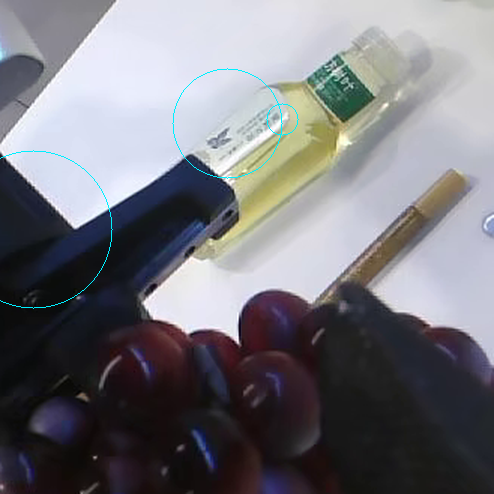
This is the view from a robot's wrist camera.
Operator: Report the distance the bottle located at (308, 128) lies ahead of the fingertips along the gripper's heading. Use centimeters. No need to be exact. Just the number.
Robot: 36
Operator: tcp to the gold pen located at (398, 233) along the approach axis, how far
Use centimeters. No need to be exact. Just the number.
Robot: 29
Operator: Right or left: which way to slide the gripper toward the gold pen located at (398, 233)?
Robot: right
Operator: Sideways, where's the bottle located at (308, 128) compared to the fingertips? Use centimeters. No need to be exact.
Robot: right 11
